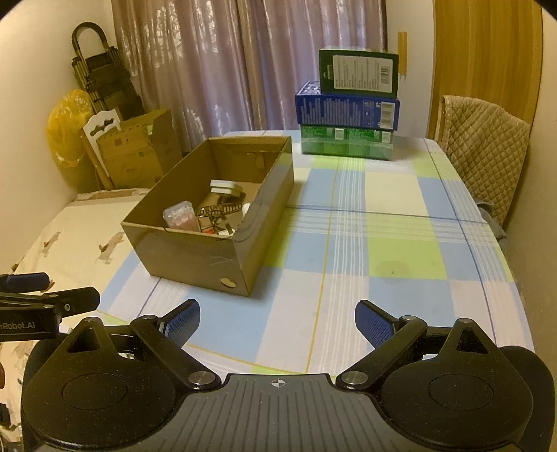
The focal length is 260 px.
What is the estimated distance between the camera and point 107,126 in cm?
127.6

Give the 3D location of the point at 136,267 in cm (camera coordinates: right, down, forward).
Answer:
(-28.7, 5.6, 47.8)

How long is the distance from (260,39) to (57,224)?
5.568ft

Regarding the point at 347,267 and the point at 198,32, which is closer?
the point at 347,267

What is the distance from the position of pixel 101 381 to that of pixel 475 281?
0.511 meters

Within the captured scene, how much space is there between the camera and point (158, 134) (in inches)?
46.78

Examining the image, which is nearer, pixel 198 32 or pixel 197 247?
pixel 197 247

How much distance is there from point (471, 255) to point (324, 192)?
0.358m

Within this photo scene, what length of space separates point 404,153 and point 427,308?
546mm

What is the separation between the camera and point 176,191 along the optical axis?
0.513 metres

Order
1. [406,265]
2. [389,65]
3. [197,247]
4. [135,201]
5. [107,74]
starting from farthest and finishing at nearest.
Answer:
[107,74] > [135,201] > [389,65] > [406,265] > [197,247]

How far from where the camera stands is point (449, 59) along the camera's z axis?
1.819ft

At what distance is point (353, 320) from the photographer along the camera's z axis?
35.7 centimetres

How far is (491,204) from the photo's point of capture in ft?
2.399

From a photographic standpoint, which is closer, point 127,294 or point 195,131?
point 127,294

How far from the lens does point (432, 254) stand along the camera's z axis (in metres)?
0.426

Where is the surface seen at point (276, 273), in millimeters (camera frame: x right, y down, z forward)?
(-1, 56, 441)

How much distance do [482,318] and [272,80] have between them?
1.668m

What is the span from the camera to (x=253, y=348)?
342 mm

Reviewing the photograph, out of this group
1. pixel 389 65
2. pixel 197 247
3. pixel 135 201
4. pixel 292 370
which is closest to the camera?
pixel 292 370

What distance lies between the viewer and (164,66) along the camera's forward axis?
146.6cm

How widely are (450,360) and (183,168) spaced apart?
0.565m

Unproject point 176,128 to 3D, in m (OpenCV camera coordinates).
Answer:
(-0.797, -0.888, 1.837)
